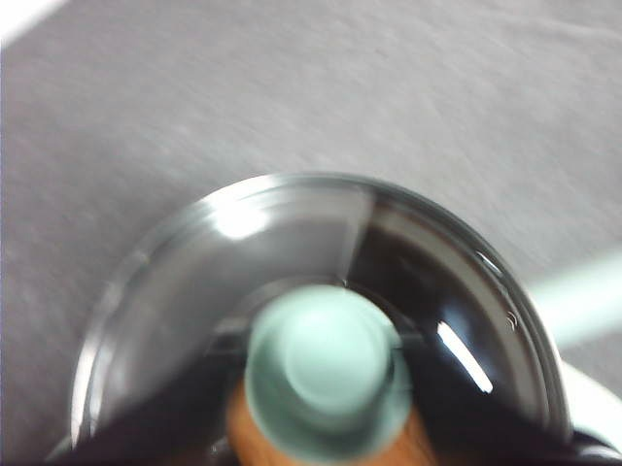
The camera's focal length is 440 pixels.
Camera distance of the spot at [48, 16] in inches? Roughly is fine.
16 in
Which one is more distant from the lens: the spot at [36, 451] or the spot at [259, 89]?
the spot at [259, 89]
What's the range from the camera to the spot at [211, 398] in inches? Roughly is fine.
4 in
What depth does the camera see the spot at [107, 332] at in inches? Roughly is fine.
6 in
what depth is the spot at [584, 417] at
Report lengths in inches. Roughly is fine.
9 in
Depth of the spot at [102, 379] from the viewer in inches? Roughly is fine.
6 in
Length of the straight line joining the spot at [259, 89] and the spot at [107, 332] in inches? Roughly is fine.
11 in
If I drew a straight line from the spot at [211, 398] to the spot at [102, 379], how long would it be in inches? Roughly is fine.
3 in
